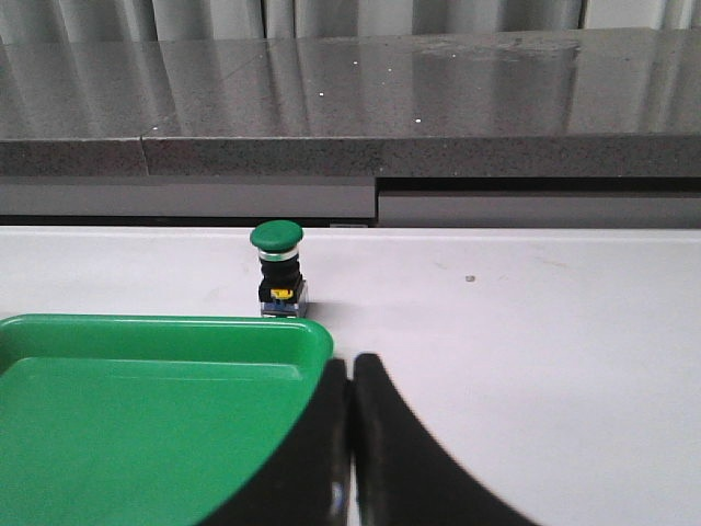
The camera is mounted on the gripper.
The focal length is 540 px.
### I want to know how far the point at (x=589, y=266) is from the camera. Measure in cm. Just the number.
47.3

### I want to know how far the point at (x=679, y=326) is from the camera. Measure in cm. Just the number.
40.0

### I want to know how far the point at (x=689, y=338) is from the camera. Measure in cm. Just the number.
38.8

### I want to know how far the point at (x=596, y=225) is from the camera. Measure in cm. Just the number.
53.8

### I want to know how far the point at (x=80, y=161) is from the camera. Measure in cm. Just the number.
53.5

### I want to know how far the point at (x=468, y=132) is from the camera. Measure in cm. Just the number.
50.3

